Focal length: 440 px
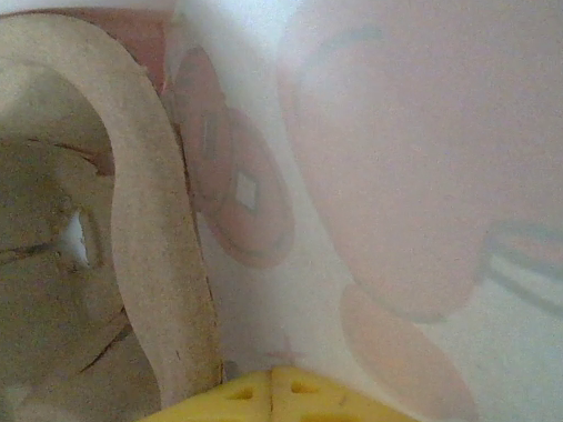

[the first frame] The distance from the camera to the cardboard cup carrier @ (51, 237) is 14.9 cm.
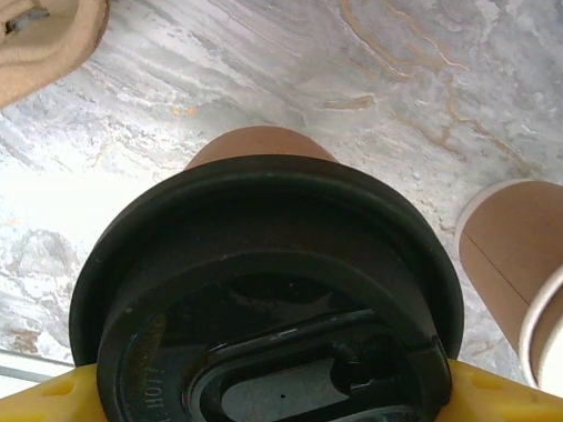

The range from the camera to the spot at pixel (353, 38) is 20.6 cm.
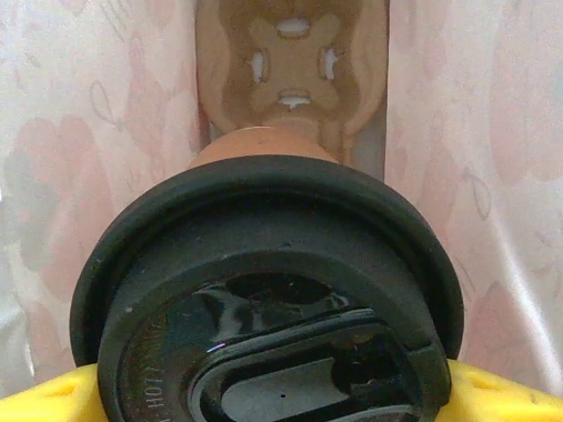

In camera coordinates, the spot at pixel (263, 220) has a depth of 7.6 cm.
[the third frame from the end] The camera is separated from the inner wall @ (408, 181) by 5.8 cm.
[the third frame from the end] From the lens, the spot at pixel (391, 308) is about 6.3 cm away.
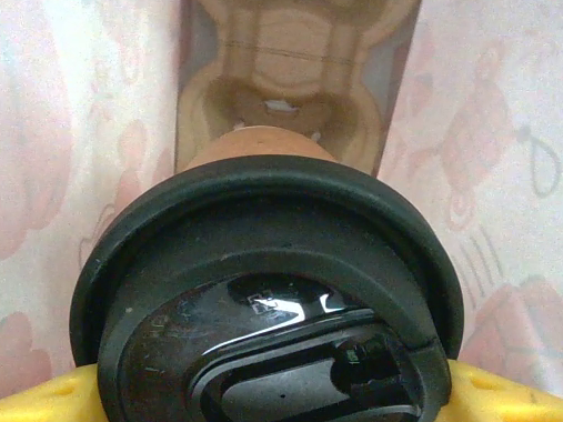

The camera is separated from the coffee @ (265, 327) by 7.6 cm.
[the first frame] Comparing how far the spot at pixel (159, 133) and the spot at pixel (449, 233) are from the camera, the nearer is the spot at pixel (449, 233).
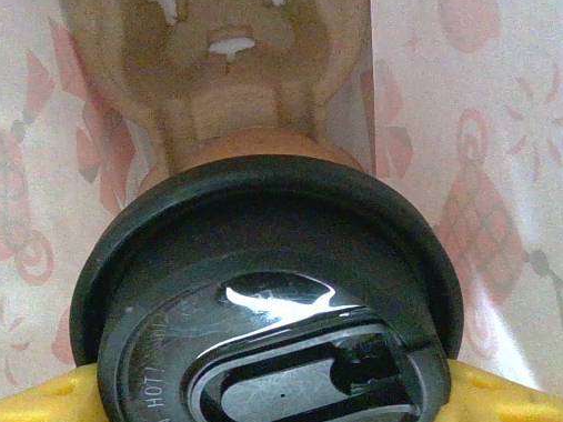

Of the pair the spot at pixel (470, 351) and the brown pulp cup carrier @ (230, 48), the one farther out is the brown pulp cup carrier @ (230, 48).
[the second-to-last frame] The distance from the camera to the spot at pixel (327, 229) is 7.7 cm.
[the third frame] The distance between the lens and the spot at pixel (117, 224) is 8.1 cm.
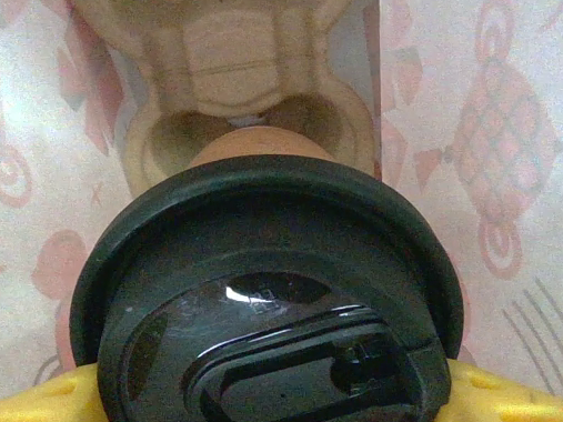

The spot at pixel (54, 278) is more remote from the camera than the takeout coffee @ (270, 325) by 4.8 cm.
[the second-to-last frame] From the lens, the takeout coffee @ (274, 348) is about 7.7 cm away.
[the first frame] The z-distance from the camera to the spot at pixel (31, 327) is 14.0 cm.
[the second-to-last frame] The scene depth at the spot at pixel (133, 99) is 17.4 cm.
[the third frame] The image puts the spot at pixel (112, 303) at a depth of 8.0 cm.
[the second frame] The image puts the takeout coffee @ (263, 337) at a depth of 7.8 cm.
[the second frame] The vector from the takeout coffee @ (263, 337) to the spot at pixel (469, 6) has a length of 19.4 cm.
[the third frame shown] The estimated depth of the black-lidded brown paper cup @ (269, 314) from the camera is 7.6 cm.
